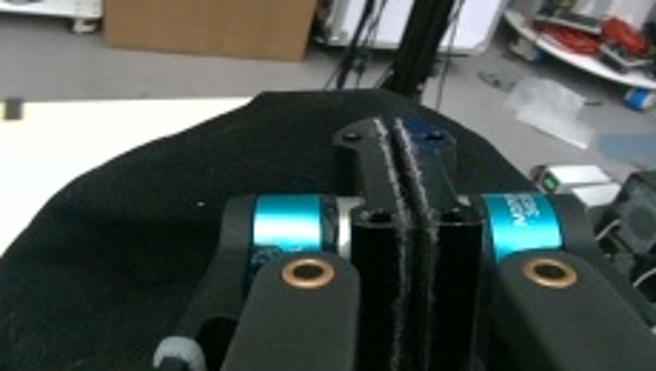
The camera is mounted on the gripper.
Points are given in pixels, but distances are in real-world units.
The straight-line distance between the spot at [571, 152] and the spot at [178, 72] is 1.51 m.
The distance from the camera to the spot at [178, 72] is 2.19 m.
As the crow flies, the spot at [546, 92] to the spot at [403, 289] is 2.88 m.
The photo places the spot at [626, 232] at a depth of 1.64 m.
Checking the spot at [497, 135] against the spot at [546, 92], the farther from the camera turns out to be the spot at [546, 92].
The photo places the spot at [571, 152] at a depth of 2.38 m.
